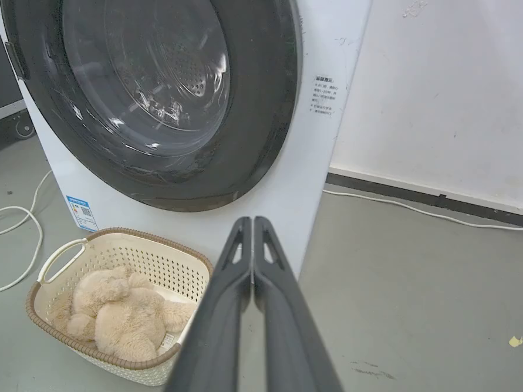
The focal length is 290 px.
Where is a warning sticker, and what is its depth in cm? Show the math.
Pixel: (324, 87)
Endpoints: (321, 115), (327, 77)
Apparent span = √((327 − 321)² + (115 − 77)²) = 38 px
Actual span ≈ 4.7 cm
Depth = focal length × actual span ÷ apparent span = 290 × 4.7 ÷ 38 = 35.9 cm
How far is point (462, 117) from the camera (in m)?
0.802
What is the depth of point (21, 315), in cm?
61.6
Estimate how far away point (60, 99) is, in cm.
50.4
